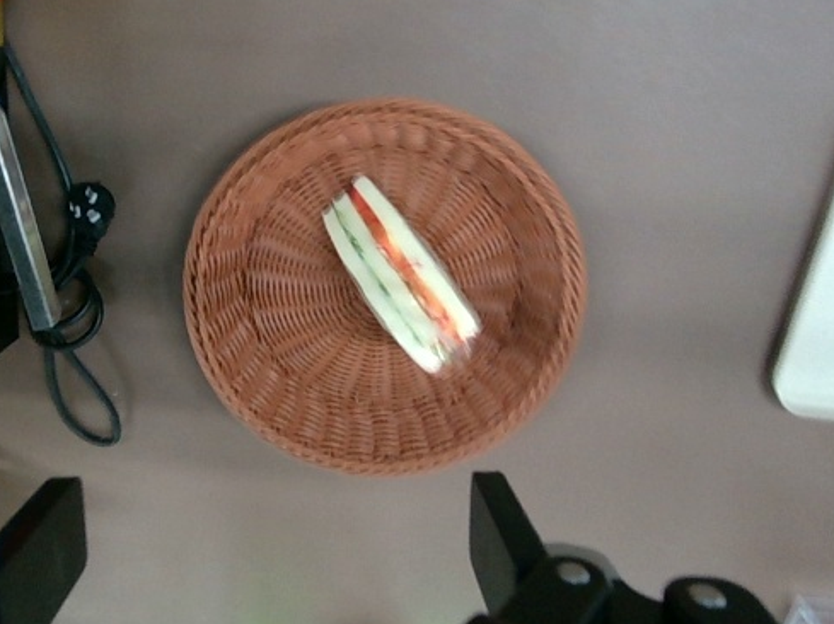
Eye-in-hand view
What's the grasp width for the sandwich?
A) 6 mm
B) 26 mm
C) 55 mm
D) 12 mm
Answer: C)
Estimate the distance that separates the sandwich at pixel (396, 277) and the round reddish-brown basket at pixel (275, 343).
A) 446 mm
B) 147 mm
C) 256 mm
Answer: B)
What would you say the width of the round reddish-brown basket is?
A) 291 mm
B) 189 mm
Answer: A)
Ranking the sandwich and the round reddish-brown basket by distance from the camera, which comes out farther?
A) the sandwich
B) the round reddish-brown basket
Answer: B)
